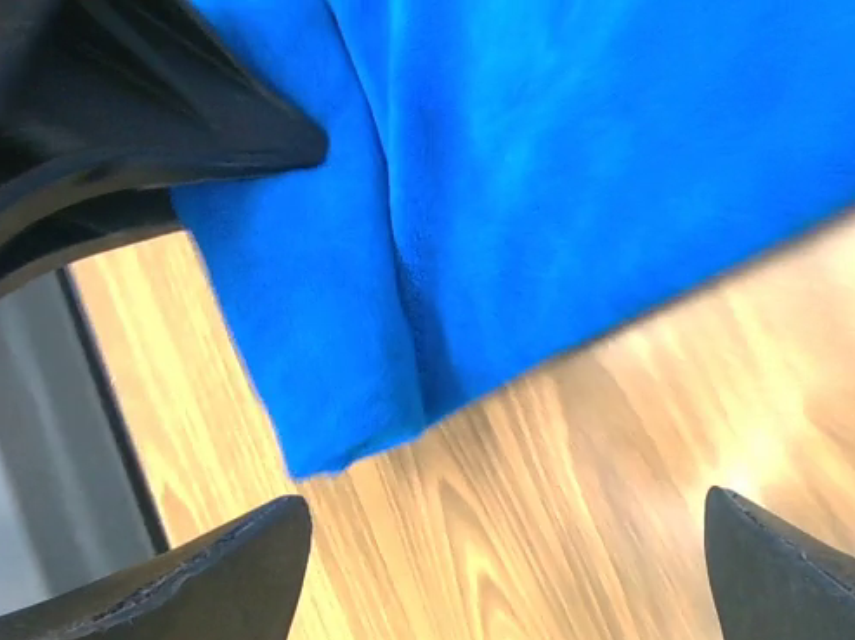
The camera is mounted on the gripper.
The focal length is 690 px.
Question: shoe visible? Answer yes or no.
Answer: No

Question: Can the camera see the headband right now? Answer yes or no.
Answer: No

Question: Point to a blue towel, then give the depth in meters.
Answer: <578, 174>, 0.194 m

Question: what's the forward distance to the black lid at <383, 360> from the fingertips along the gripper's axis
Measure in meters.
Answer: I can't spot any black lid.

